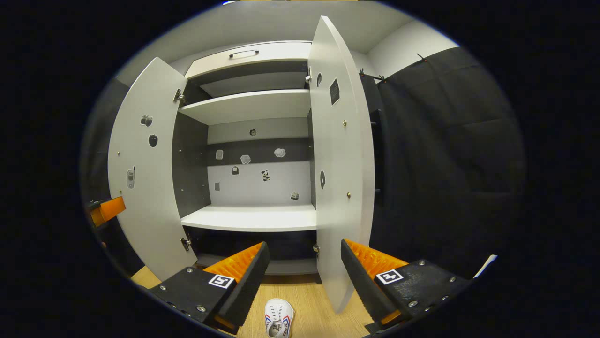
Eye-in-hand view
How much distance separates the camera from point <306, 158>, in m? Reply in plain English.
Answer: Relative to the camera, point <306, 158> sits at a depth of 0.716 m.
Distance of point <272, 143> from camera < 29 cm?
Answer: nope
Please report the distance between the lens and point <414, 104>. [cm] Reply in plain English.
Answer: In this image, the depth of point <414, 104> is roughly 67.9 cm.
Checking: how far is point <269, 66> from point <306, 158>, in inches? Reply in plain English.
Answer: As the crow flies, point <269, 66> to point <306, 158> is 20.1 in.
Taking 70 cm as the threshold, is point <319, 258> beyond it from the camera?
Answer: nope
